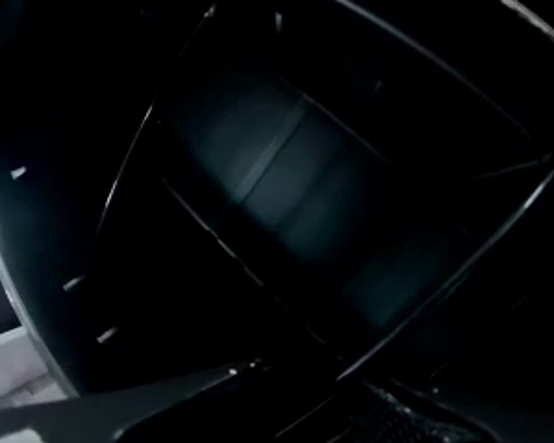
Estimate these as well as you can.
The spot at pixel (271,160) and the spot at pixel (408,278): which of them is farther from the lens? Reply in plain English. My answer is the spot at pixel (271,160).
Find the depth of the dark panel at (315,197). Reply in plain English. Depth: 407 mm.
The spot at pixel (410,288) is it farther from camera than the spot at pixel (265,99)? no
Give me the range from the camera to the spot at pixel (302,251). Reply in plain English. Maybe 424 mm.
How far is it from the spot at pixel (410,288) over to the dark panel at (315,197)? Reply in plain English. I get 191 mm.
